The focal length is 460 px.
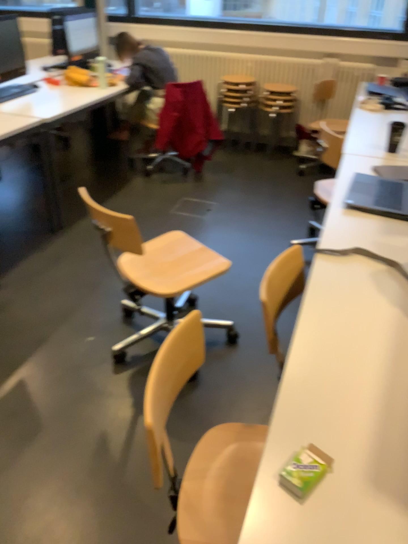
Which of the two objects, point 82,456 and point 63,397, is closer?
point 82,456

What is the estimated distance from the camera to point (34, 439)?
167cm

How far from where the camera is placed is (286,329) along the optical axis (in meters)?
2.29

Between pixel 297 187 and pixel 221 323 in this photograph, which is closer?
pixel 221 323

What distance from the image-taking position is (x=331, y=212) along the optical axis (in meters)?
1.73

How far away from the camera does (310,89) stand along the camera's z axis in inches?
175

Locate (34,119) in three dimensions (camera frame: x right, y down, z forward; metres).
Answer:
(-1.01, -0.88, 2.73)

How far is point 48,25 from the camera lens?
13.2 ft

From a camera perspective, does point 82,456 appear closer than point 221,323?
Yes

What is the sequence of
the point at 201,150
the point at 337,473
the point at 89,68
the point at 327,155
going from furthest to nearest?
the point at 201,150 > the point at 89,68 > the point at 327,155 > the point at 337,473

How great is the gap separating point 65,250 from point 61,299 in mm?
543

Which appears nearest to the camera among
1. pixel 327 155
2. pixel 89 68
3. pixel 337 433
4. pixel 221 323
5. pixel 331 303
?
pixel 337 433

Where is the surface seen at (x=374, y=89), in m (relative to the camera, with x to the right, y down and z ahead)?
(1.33, -1.38, 3.56)

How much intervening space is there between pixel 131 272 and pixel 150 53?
2570 mm

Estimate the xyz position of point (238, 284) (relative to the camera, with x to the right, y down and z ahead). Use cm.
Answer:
(20, 11, 259)

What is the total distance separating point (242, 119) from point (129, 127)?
131 centimetres

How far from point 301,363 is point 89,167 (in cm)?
345

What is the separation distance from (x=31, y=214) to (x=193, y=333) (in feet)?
8.41

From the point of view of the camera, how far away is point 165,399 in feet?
3.08

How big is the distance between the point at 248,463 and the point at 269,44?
4.19 m

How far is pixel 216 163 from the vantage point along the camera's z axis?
4328mm

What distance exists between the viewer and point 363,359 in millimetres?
1028

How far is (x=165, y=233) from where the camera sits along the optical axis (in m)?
2.18
